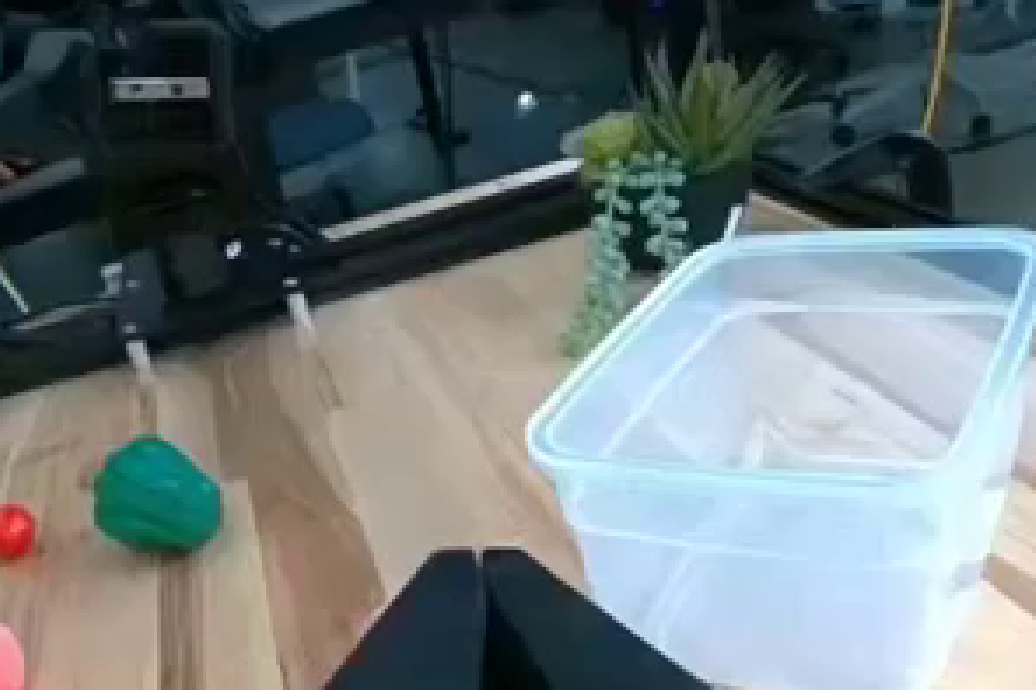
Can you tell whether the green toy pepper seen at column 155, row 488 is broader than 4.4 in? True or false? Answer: false
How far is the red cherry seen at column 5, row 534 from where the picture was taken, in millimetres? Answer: about 514 mm
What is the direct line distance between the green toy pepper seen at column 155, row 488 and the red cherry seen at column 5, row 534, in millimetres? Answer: about 86 mm
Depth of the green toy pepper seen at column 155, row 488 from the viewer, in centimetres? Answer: about 47.9 cm
